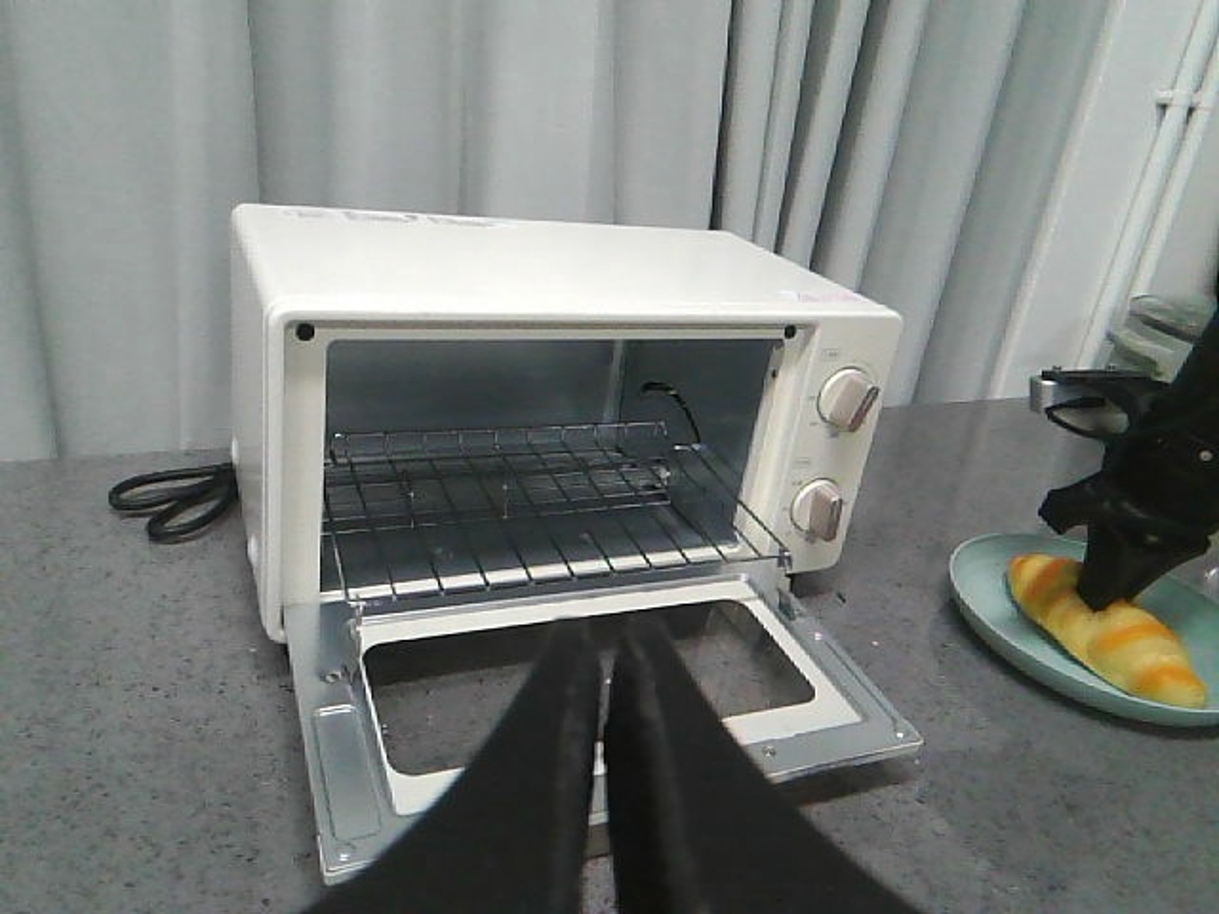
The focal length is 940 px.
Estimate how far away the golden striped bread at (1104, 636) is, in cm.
58.6
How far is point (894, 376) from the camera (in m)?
1.008
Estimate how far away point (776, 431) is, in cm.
55.9
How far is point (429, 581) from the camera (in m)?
0.515
